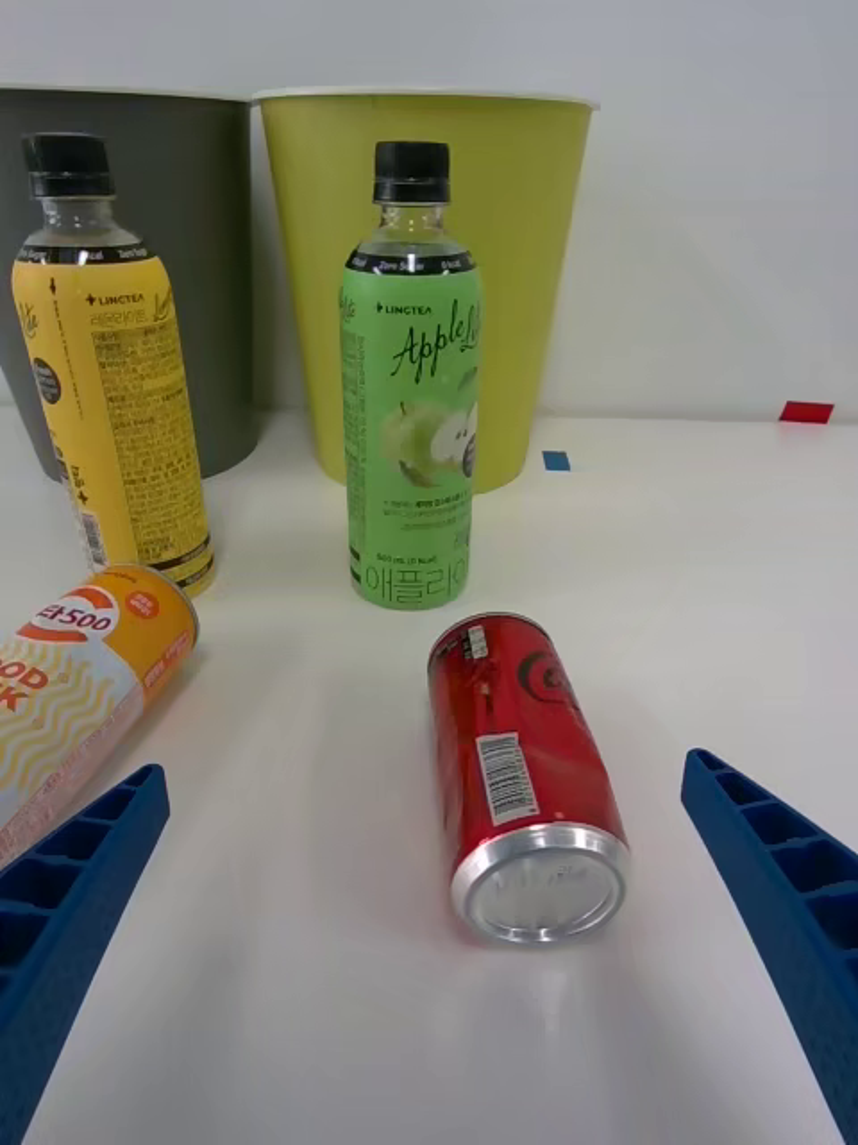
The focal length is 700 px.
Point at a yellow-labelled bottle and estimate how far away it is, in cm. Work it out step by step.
Position in the image: (99, 328)
Endpoints: (35, 384), (179, 348)
Apparent span = √((179 − 35)² + (384 − 348)²) = 148 px
True span ≈ 6.2 cm
Distance from the camera = focal length × true span ÷ apparent span = 700 × 6.2 ÷ 148 = 29.3 cm
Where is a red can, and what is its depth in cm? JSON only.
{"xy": [531, 820], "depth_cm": 18.1}
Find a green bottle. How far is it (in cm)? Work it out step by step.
Position in the image: (410, 312)
Endpoints: (411, 142), (411, 609)
Apparent span = 609 − 142 = 467 px
True span ≈ 20.4 cm
Distance from the camera = focal length × true span ÷ apparent span = 700 × 20.4 ÷ 467 = 30.6 cm
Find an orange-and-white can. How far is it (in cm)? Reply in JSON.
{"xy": [70, 686], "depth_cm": 23.9}
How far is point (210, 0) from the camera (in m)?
0.461
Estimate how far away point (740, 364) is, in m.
0.594
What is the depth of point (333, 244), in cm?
39.3
